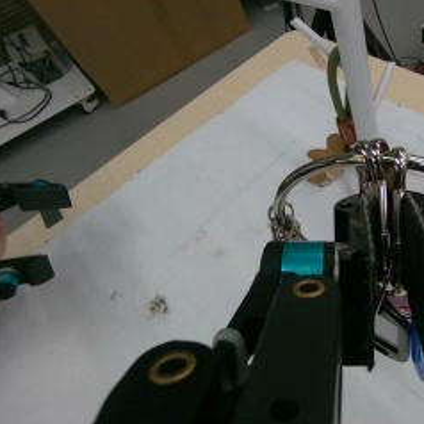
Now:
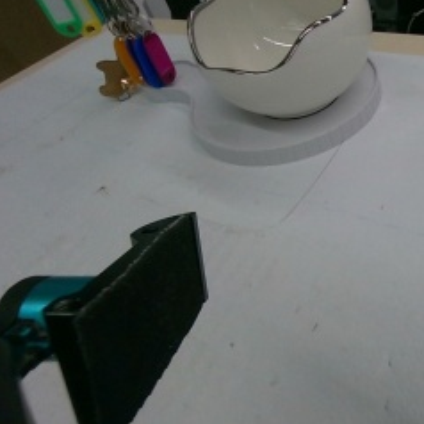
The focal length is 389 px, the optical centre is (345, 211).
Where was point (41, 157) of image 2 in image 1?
[253, 247]
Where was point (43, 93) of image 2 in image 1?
[240, 147]
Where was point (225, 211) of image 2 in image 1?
out of view
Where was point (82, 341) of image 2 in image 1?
on the gripper
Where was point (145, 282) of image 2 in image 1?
on the gripper
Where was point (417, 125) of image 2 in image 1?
out of view
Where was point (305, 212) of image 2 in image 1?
out of view
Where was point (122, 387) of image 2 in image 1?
on the gripper
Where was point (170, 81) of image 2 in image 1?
hidden
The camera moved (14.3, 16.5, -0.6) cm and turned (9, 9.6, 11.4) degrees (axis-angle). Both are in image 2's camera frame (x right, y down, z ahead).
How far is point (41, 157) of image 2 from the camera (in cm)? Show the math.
Match in image 1: (253, 247)
Lens distortion: small
Corrected for the turn = (253, 247) rotated by (-9, -9.6, -11.4) degrees = (193, 340)
Shift in y = 340 - 157 = 183 px
Pixels from centre = 340 - 211 = 129 px
Depth = (focal length * move down - pixels from centre * move ahead) / shift = (389 * 16.5 - 129 * (-0.6)) / 183 = (6418.5 - (-77.4)) / 183 = 6495.9 / 183 = 35.5 cm
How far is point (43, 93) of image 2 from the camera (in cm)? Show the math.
Match in image 1: (240, 147)
Lens distortion: small
Corrected for the turn = (240, 147) rotated by (-9, -9.6, -11.4) degrees = (162, 236)
Shift in y = 236 - 93 = 143 px
Pixels from centre = 236 - 211 = 25 px
Depth = (focal length * move down - pixels from centre * move ahead) / shift = (389 * 16.5 - 25 * (-0.6)) / 143 = (6418.5 - (-15)) / 143 = 6433.5 / 143 = 45.0 cm
